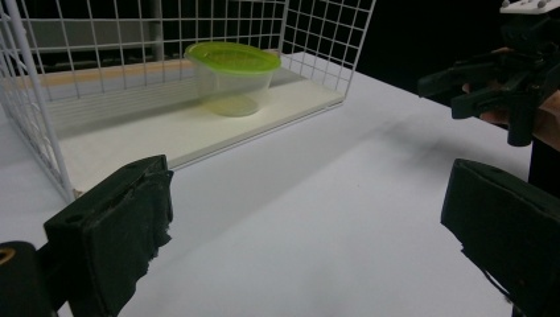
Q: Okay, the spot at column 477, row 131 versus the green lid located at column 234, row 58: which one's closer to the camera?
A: It looks like the green lid located at column 234, row 58 is nearer.
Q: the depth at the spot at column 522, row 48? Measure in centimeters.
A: The camera is 30.6cm from the spot at column 522, row 48.
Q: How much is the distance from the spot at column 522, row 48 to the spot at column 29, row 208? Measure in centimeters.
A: Roughly 47.5cm.
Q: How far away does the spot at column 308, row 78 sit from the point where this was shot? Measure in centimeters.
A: The spot at column 308, row 78 sits about 50.7cm away.
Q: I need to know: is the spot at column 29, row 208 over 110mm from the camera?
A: Yes.
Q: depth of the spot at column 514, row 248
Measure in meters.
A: Estimated at 0.068m.
